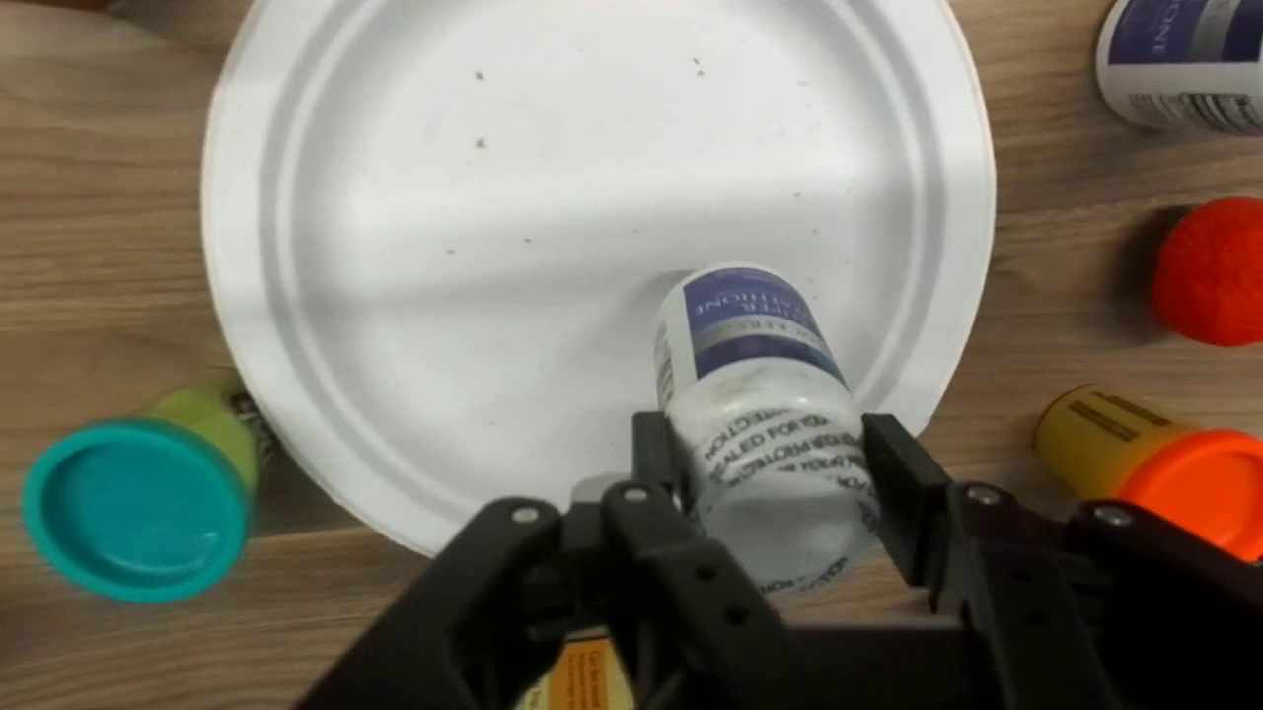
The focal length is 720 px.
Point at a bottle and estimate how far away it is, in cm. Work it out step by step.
Position in the image: (763, 419)
Opposite edges: (681, 447), (854, 404)
Size in pixels = sqrt((854 - 681)^2 + (447 - 404)^2) = 178 px
Physical size ≈ 3.8 cm
Distance = focal length * physical size / size in pixels = 720 * 3.8 / 178 = 15.4 cm
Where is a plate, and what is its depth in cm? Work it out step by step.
Position in the image: (572, 177)
Opposite edges: (208, 278), (985, 278)
Size in pixels = 985 - 208 = 777 px
Physical size ≈ 22.0 cm
Distance = focal length * physical size / size in pixels = 720 * 22.0 / 777 = 20.4 cm
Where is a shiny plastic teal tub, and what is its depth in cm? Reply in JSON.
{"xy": [139, 508], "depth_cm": 18.3}
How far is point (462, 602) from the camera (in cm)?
9.6
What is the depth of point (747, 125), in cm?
20.9
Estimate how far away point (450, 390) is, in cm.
23.1
